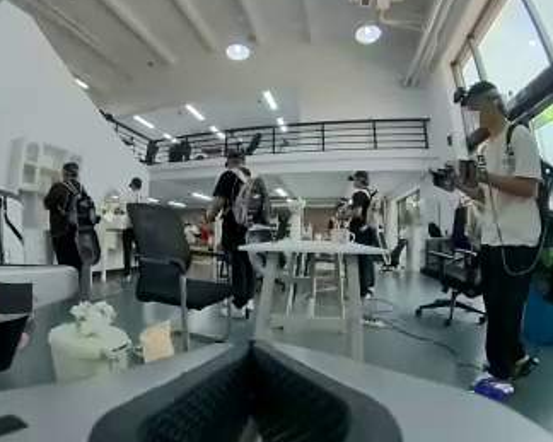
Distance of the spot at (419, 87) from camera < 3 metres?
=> Nope.
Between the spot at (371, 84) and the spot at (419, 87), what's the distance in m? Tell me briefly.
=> Estimated: 1.10 metres.
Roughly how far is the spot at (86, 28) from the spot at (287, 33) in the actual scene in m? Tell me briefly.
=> ~4.72 metres
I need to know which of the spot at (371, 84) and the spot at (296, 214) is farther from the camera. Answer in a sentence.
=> The spot at (371, 84) is further away.
